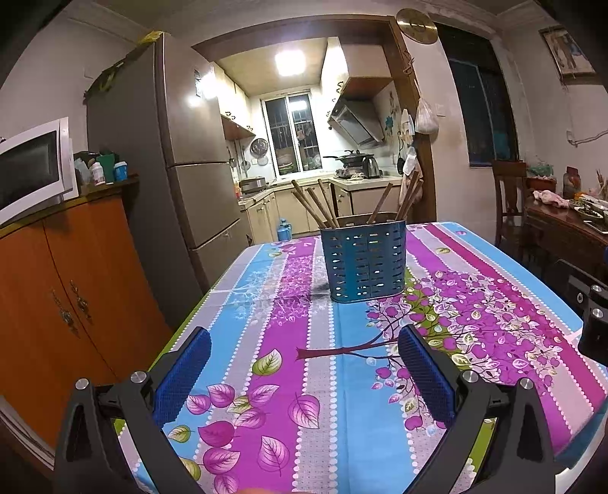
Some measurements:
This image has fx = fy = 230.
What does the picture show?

A gripper is over a table with a colorful floral cloth and a slotted basket of sticks, with a fridge, a microwave and a kitchen in the background.

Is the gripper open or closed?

The gripper is open.

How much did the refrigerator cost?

I can't tell the refrigerator's price from the photo.

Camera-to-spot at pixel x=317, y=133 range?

3309 millimeters

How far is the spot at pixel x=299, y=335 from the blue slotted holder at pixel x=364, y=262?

162 millimeters

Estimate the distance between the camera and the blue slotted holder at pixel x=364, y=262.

388 millimeters

